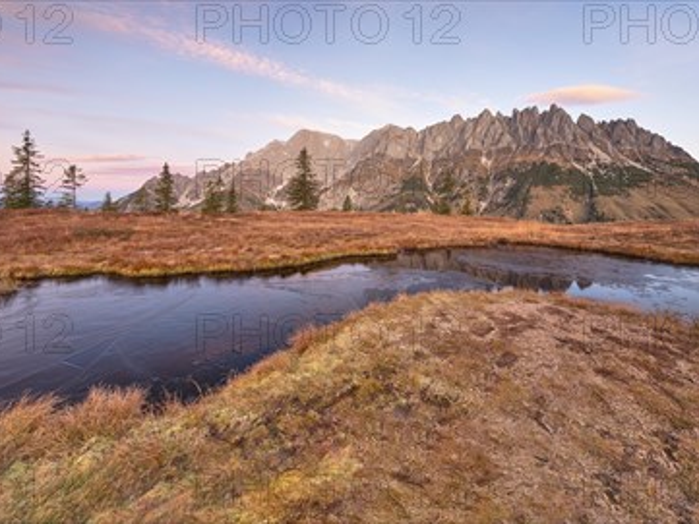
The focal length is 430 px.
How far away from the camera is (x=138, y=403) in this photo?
10476mm

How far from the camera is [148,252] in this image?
122 ft

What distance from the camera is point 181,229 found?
54.1 meters

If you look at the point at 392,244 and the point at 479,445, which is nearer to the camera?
the point at 479,445

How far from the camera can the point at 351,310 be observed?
2205 centimetres

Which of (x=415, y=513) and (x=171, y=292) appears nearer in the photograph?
(x=415, y=513)

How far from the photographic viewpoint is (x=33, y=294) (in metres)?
25.2

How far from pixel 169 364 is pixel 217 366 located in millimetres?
1696

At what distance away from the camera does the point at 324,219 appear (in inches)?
2834

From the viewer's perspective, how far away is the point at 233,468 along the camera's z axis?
764 cm

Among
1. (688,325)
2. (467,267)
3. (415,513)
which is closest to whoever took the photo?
(415,513)

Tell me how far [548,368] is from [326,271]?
23.2 meters

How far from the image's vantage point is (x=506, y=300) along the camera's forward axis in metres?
20.6

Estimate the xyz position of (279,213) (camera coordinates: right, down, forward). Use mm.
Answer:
(-12394, -8914, 80857)

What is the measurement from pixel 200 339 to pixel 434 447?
1237 cm

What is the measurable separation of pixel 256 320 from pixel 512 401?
13.4 meters

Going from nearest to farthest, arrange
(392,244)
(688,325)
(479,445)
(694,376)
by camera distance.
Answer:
1. (479,445)
2. (694,376)
3. (688,325)
4. (392,244)

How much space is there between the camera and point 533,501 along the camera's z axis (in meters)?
6.75

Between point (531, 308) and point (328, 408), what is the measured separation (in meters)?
12.6

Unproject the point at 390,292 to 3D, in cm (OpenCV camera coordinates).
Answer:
(265, 192, 2640)

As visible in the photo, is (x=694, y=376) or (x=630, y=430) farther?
(x=694, y=376)

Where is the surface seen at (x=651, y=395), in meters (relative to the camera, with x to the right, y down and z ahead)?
(7.81, 3.44, 10.41)

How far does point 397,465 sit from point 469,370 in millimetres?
5058
